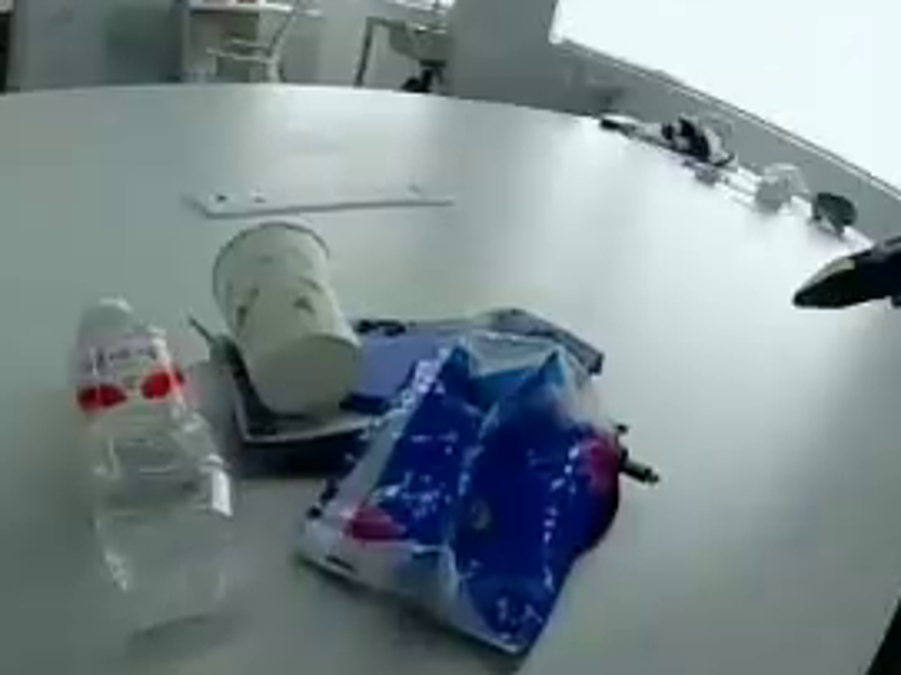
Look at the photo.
Turning the camera which way, right or left, would fail to move the plastic bottle at pixel [157, 477] toward the centre of the frame? Answer: Right.
If the box drawn around the blue plastic packet at pixel [477, 493] is expanded until it covers the white paper cup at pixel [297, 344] too, which vertical edge of the box stays where it was, the right or left one? Answer: Right.
Which border of the frame, right or left, lies furthest from the white paper cup? Answer: Right.
Seen from the camera, which direction should I sweep my arm to get from the plastic bottle at pixel [157, 477] over to the blue plastic packet at pixel [477, 493]: left or right? Answer: Right.
